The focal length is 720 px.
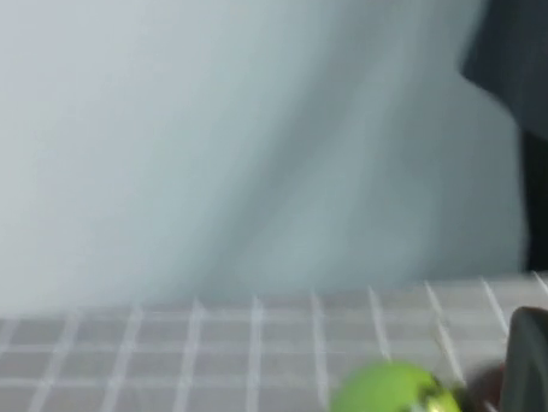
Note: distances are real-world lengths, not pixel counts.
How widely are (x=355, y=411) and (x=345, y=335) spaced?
0.17 meters

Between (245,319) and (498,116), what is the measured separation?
357mm

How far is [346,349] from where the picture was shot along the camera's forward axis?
55.9 centimetres

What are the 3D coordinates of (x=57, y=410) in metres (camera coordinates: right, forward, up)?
(-0.152, 0.515, -0.143)

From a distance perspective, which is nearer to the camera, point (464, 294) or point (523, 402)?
point (523, 402)

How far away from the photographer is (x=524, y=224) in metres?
0.81

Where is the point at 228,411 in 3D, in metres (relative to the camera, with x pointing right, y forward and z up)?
(-0.032, 0.505, -0.142)

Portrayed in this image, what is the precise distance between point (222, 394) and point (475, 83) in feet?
1.36

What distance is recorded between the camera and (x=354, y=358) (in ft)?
1.80

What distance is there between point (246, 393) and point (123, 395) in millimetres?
88

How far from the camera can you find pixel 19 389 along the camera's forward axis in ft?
1.77

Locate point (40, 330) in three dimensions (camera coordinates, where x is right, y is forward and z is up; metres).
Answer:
(-0.193, 0.606, -0.103)

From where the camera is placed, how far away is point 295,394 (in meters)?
0.52

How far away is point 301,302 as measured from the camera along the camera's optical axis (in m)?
0.62

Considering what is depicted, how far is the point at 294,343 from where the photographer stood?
1.870ft

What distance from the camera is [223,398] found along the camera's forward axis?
517 millimetres

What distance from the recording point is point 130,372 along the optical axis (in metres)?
0.55

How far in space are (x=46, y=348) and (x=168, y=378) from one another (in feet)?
0.37

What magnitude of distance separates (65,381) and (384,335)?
245mm
